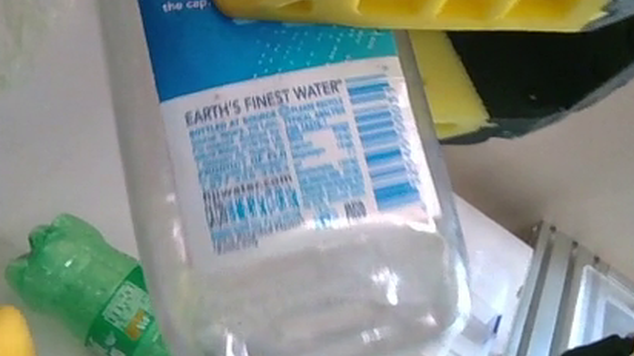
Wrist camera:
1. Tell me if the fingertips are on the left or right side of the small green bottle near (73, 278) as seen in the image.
right
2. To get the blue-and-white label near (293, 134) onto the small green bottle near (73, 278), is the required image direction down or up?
down
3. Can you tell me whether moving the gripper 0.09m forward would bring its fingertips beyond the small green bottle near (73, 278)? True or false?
false
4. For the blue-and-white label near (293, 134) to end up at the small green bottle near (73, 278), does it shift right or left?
left
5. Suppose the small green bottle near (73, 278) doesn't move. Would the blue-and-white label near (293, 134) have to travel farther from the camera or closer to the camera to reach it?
farther
